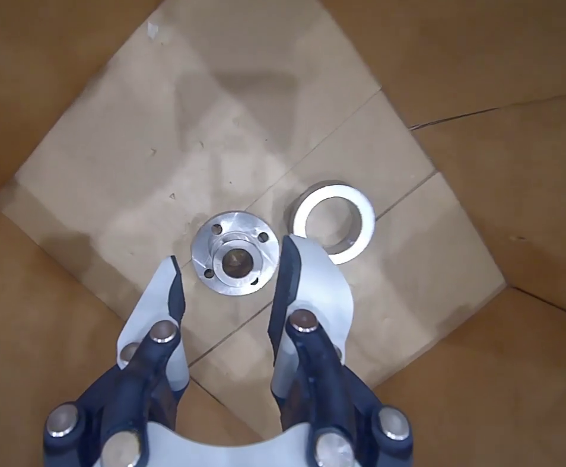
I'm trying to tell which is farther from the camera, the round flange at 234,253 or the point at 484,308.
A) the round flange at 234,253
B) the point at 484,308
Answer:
B)
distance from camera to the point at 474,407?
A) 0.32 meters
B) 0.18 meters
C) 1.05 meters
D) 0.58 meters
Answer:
B)
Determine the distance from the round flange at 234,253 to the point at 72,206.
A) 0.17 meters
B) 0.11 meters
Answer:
B)
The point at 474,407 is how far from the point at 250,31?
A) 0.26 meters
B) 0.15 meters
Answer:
A)
